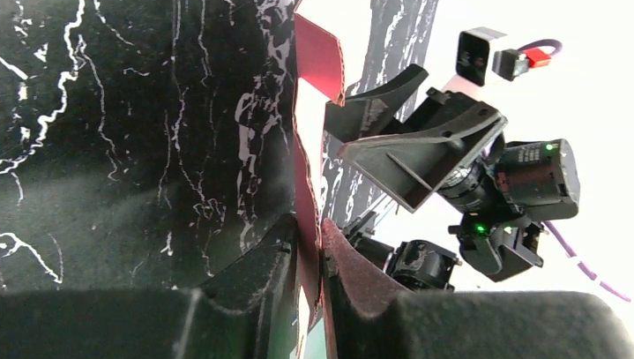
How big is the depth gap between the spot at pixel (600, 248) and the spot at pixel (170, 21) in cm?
50.6 cm.
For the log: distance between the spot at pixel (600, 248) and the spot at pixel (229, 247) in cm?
70.1 cm.
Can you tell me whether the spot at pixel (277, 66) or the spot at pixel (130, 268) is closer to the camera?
The spot at pixel (130, 268).
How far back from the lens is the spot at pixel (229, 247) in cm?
28.4 cm.
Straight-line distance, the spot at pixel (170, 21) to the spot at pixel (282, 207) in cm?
19.8 cm.
